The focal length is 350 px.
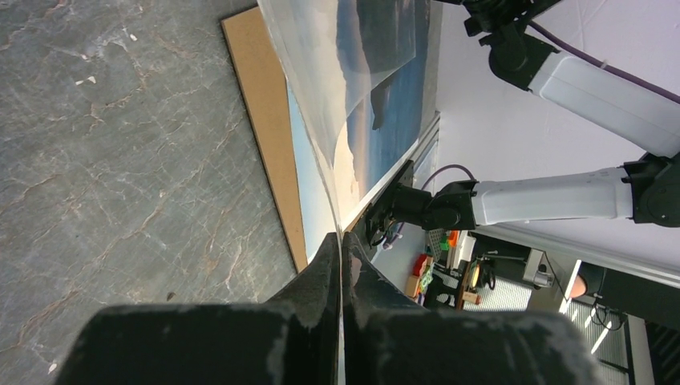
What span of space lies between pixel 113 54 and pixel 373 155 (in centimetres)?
36.1

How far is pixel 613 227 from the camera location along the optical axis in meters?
0.760

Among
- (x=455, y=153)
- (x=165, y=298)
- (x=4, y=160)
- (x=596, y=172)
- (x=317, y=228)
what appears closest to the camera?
(x=4, y=160)

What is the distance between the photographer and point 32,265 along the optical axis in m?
0.164

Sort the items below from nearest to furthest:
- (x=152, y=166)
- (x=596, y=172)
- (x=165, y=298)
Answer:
(x=152, y=166) < (x=165, y=298) < (x=596, y=172)

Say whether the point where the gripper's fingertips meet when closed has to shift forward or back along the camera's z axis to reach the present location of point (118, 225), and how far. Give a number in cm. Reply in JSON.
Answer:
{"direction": "forward", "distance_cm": 4.7}

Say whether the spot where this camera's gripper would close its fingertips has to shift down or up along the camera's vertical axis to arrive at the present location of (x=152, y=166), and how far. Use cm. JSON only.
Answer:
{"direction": "up", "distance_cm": 3.5}

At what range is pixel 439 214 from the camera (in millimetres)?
545

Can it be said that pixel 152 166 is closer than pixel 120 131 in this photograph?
No

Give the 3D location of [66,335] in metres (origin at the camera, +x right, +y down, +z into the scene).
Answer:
(-0.151, 0.077, 0.185)

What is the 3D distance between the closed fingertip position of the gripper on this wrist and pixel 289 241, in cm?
21.4

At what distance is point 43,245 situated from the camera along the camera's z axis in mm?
166

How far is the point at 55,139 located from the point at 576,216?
54.7cm

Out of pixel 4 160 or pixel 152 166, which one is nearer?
pixel 4 160

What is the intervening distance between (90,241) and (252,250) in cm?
13.8

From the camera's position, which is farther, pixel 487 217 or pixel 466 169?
pixel 466 169

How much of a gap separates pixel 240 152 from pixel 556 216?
0.434 m

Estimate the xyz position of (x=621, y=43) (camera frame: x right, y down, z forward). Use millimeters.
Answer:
(472, -257, 588)

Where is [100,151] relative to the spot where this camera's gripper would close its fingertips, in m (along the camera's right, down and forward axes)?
(-0.126, -0.040, 0.030)

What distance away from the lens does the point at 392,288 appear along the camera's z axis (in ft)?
0.276

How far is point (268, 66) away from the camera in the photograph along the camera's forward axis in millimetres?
267

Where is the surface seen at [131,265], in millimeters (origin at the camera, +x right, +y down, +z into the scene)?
(-130, 43, 209)

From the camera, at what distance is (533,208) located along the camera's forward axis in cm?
49.0

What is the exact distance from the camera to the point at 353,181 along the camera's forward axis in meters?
0.458

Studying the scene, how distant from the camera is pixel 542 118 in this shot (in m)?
0.713

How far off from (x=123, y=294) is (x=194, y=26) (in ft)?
0.555

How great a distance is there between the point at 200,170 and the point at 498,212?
1.412 feet
